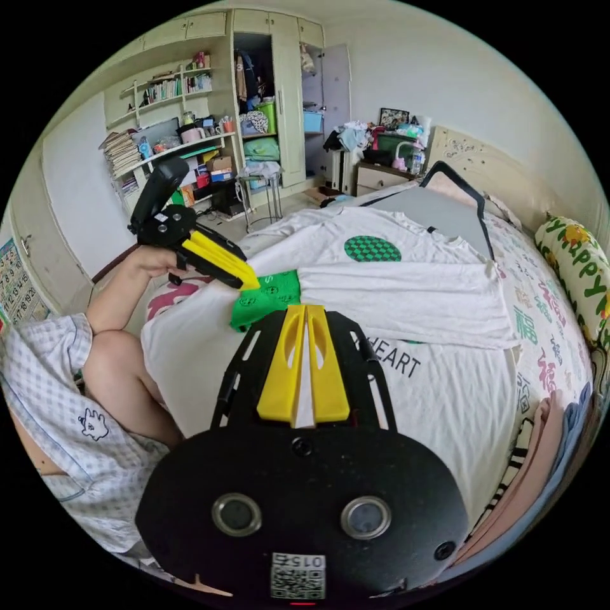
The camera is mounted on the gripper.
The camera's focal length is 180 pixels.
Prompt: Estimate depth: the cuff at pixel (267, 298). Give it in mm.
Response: 228

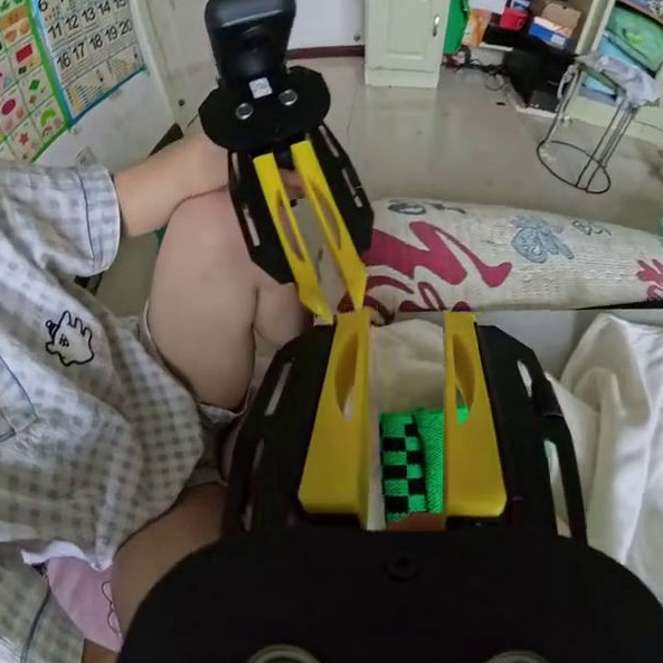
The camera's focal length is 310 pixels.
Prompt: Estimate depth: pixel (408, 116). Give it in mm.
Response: 1263

